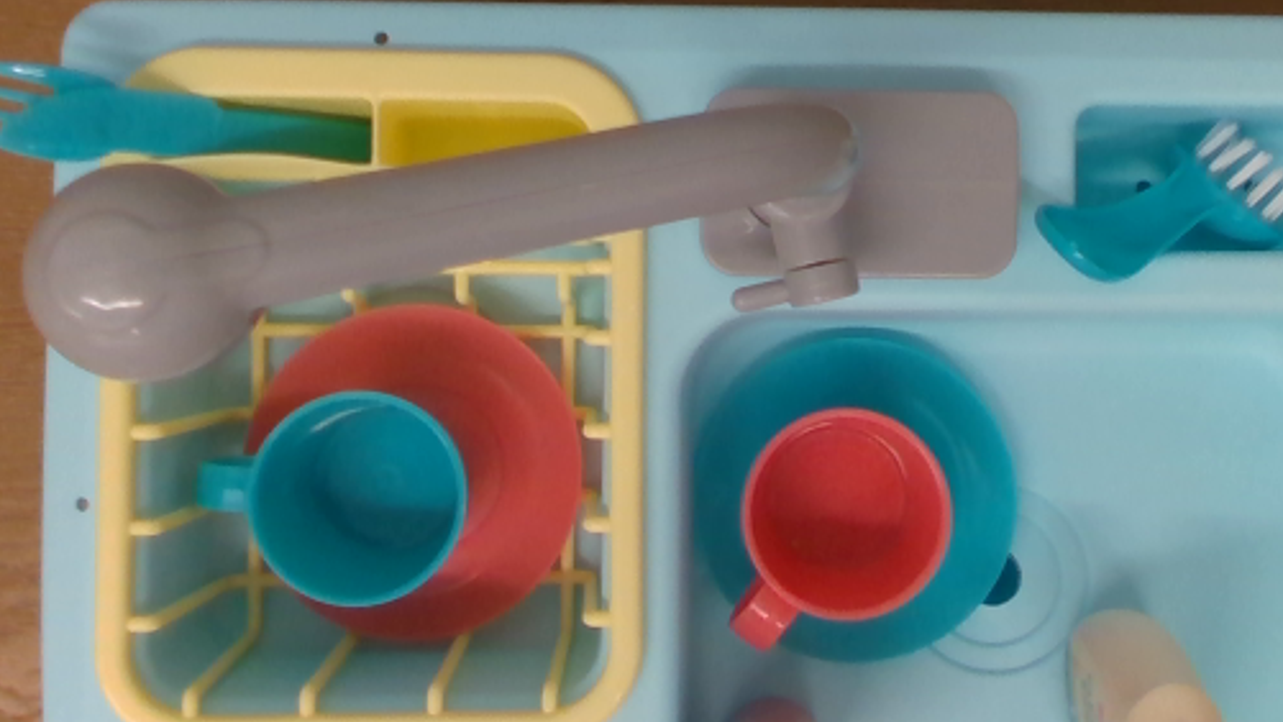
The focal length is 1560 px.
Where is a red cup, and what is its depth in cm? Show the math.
Pixel: (843, 515)
Edges: (743, 521), (947, 542)
Size in the image = √((947 - 743)² + (542 - 521)²) = 205 px
Physical size ≈ 5.7 cm
Distance = focal length × physical size / size in the image = 1560 × 5.7 / 205 = 43.4 cm
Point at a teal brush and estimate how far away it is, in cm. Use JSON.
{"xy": [1171, 211], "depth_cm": 42.9}
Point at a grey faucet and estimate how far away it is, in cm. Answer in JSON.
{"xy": [428, 216], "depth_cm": 24.5}
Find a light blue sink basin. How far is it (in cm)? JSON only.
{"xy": [1274, 462], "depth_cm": 48.6}
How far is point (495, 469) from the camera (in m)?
0.457
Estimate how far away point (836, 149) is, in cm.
29.3
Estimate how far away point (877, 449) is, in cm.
47.3
